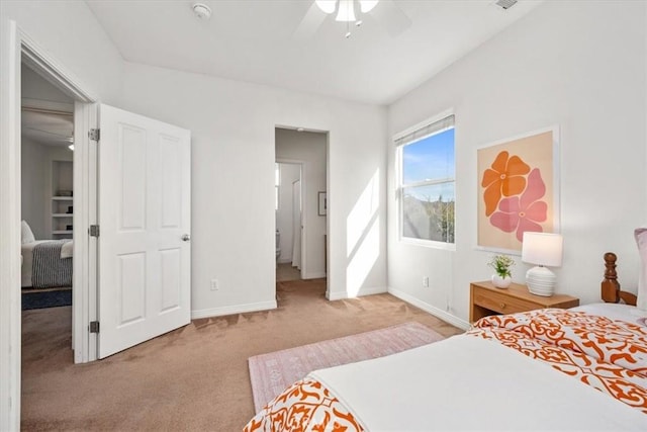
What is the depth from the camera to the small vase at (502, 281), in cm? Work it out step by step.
Edge pixels: (491, 280), (511, 282)
Actual size across the line of sight: about 15.6 cm
Size in the image = sqrt((511 - 491)^2 + (282 - 280)^2) = 20 px
Focal length: about 280 px
Depth = focal length * actual size / size in the image = 280 * 15.6 / 20 = 218.4 cm
